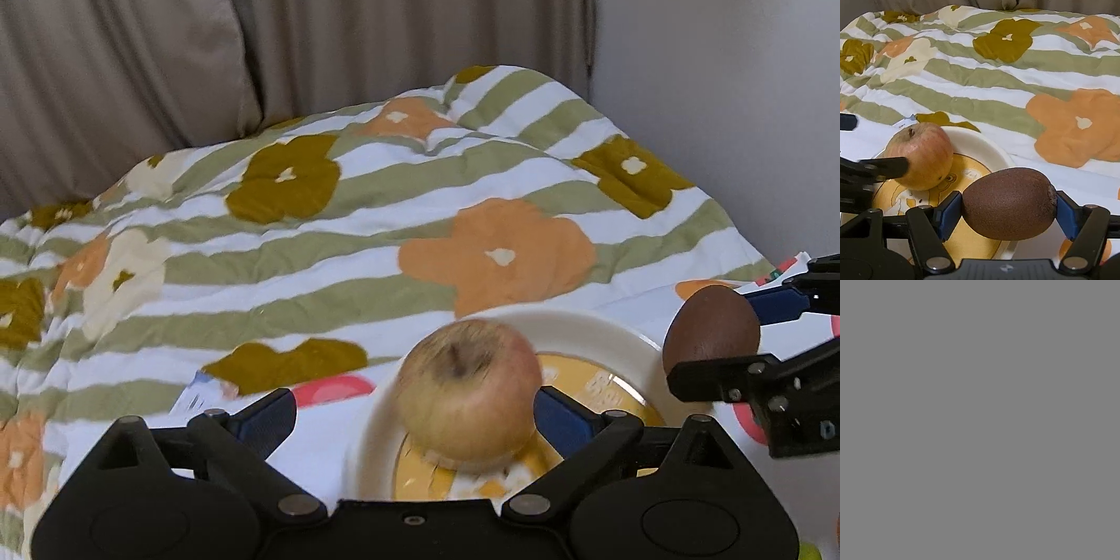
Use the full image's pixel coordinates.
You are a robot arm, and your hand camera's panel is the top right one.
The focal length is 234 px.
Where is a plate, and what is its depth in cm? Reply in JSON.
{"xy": [993, 148], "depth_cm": 23.5}
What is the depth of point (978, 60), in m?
0.771
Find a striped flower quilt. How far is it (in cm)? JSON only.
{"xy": [1033, 79], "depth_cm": 64.4}
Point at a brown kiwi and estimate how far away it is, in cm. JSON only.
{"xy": [1009, 203], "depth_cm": 11.9}
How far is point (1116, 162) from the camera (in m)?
0.443
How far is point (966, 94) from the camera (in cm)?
66.7
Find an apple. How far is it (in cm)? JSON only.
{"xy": [922, 155], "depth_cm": 20.6}
